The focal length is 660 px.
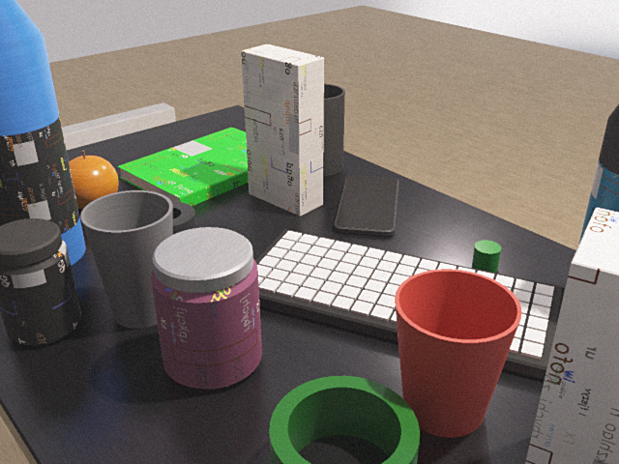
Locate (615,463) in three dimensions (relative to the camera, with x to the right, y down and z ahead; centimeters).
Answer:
(18.2, 13.8, 39.4)

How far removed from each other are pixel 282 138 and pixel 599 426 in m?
0.48

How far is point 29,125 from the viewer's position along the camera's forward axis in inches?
24.40

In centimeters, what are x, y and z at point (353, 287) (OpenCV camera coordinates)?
(4.2, 5.4, 64.0)

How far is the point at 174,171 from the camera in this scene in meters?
0.87

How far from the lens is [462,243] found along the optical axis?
0.74m

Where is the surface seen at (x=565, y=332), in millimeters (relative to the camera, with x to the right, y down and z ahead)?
(144, 56, 373)

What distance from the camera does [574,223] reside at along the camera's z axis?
2.70 m

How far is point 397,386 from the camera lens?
1.790 ft

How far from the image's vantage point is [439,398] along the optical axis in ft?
1.55

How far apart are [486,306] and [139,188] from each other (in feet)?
1.71

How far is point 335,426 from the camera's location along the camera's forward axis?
19.50 inches

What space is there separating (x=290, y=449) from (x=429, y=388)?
0.366ft

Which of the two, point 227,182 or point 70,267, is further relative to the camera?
point 227,182

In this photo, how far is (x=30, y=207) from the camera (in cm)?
65.3

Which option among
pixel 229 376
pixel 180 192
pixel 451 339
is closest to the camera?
pixel 451 339

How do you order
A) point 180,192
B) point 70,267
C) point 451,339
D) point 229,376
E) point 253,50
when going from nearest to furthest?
point 451,339, point 229,376, point 70,267, point 253,50, point 180,192

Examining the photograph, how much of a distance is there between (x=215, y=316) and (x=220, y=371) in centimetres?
5.5

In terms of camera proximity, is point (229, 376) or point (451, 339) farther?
point (229, 376)

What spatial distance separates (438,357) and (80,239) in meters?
0.44

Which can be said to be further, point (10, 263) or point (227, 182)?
point (227, 182)

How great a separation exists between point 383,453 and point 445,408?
0.06 m

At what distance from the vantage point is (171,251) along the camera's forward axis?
518 mm
